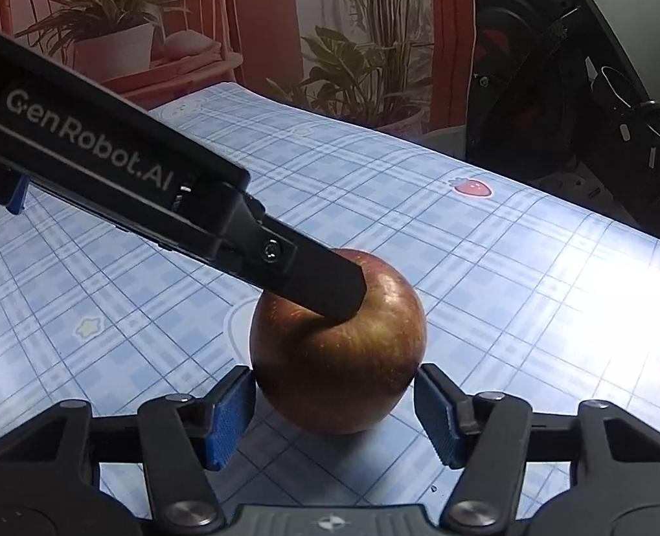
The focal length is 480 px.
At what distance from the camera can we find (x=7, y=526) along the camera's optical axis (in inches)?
1.81

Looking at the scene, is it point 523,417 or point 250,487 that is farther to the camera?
point 250,487

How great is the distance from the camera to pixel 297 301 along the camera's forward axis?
131 mm

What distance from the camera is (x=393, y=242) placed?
270 millimetres

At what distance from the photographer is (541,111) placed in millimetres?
941

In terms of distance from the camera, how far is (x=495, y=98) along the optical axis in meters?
1.04

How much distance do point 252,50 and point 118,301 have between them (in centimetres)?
70.6

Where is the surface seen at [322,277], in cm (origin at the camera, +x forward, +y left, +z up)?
(13.1, 0.2, -0.3)

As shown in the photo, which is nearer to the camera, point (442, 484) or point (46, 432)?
point (46, 432)

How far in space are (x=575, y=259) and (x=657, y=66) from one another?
1010 millimetres

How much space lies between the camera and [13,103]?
6.4cm

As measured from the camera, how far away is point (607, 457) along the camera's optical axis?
65 mm

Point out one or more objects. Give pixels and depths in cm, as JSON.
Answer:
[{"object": "black exercise bike", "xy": [627, 88], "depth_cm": 58.3}]

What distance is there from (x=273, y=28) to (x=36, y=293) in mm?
716

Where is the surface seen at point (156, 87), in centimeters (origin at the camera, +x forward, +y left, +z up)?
(78.2, 31.1, 32.2)

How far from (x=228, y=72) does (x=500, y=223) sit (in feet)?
2.29

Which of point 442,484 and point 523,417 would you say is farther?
point 442,484

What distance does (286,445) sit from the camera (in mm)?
177
